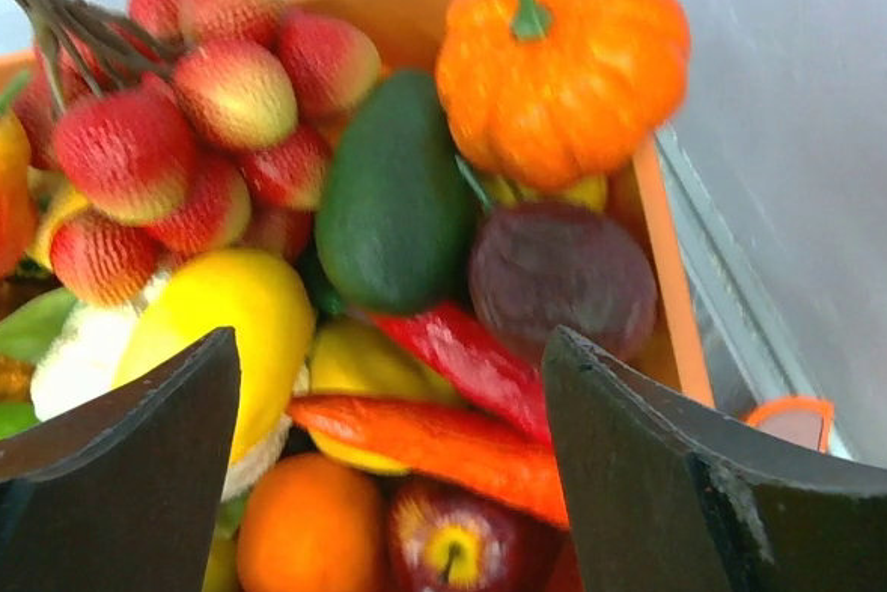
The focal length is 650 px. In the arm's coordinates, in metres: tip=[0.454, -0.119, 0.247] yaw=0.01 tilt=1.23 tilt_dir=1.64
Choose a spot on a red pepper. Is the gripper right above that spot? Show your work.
Red pepper: pixel (446, 440)
Going straight down, the gripper lands at: (444, 402)
Offset right in the picture ≈ 0.001 m
Offset up in the picture ≈ -0.014 m
Picture right, in the arm's axes = (cos(yaw), sin(yaw)) = (cos(0.01), sin(0.01)) = (1.000, 0.010)
Picture up, in the arm's axes = (-sin(yaw), cos(yaw)) = (-0.010, 1.000)
Move = offset right · picture right + offset up · picture up = 0.001 · (1.000, 0.010) + (-0.014) · (-0.010, 1.000) = (0.001, -0.014) m
Target = tip + move = (0.454, -0.119) + (0.001, -0.014) = (0.455, -0.133) m
Distance to move = √(0.001² + (-0.014)²) = 0.014 m
Lined up (within 0.02 m)? 0.014 < 0.02, so yes
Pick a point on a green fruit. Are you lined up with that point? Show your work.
Green fruit: pixel (398, 210)
Going straight down, the gripper lands at: (444, 402)
Offset right in the picture ≈ -0.006 m
Offset up in the picture ≈ 0.054 m
Picture right, in the arm's axes = (cos(yaw), sin(yaw)) = (cos(0.01), sin(0.01)) = (1.000, 0.010)
Picture up, in the arm's axes = (-sin(yaw), cos(yaw)) = (-0.010, 1.000)
Move = offset right · picture right + offset up · picture up = -0.006 · (1.000, 0.010) + 0.054 · (-0.010, 1.000) = (-0.007, 0.054) m
Target = tip + move = (0.454, -0.119) + (-0.007, 0.054) = (0.447, -0.065) m
Distance to move = √((-0.007)² + 0.054²) = 0.054 m
Lined up (within 0.02 m)? 0.054 ≥ 0.02, so no
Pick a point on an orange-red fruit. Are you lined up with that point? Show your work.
Orange-red fruit: pixel (229, 76)
Going straight down, the gripper lands at: (444, 402)
Offset right in the picture ≈ -0.053 m
Offset up in the picture ≈ 0.089 m
Picture right, in the arm's axes = (cos(yaw), sin(yaw)) = (cos(0.01), sin(0.01)) = (1.000, 0.010)
Picture up, in the arm's axes = (-sin(yaw), cos(yaw)) = (-0.010, 1.000)
Move = offset right · picture right + offset up · picture up = -0.053 · (1.000, 0.010) + 0.089 · (-0.010, 1.000) = (-0.054, 0.088) m
Target = tip + move = (0.454, -0.119) + (-0.054, 0.088) = (0.400, -0.031) m
Distance to move = √((-0.054)² + 0.088²) = 0.103 m
Lined up (within 0.02 m)? 0.103 ≥ 0.02, so no
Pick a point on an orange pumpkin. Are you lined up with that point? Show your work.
Orange pumpkin: pixel (562, 61)
Going straight down, the gripper lands at: (444, 402)
Offset right in the picture ≈ 0.047 m
Offset up in the picture ≈ 0.083 m
Picture right, in the arm's axes = (cos(yaw), sin(yaw)) = (cos(0.01), sin(0.01)) = (1.000, 0.010)
Picture up, in the arm's axes = (-sin(yaw), cos(yaw)) = (-0.010, 1.000)
Move = offset right · picture right + offset up · picture up = 0.047 · (1.000, 0.010) + 0.083 · (-0.010, 1.000) = (0.046, 0.083) m
Target = tip + move = (0.454, -0.119) + (0.046, 0.083) = (0.500, -0.036) m
Distance to move = √(0.046² + 0.083²) = 0.095 m
Lined up (within 0.02 m)? 0.095 ≥ 0.02, so no
